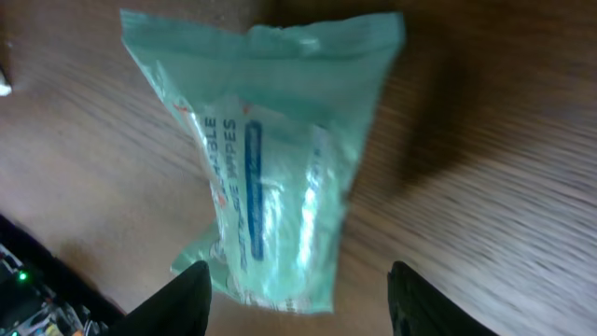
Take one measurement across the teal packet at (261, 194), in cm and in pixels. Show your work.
Physical size ≈ 10.3 cm
Edges: (260, 305), (263, 26)
Size in the image = sqrt((263 - 260)^2 + (305 - 26)^2) = 279 px
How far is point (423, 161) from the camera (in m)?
0.10
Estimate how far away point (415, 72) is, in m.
0.09
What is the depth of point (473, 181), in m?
0.09
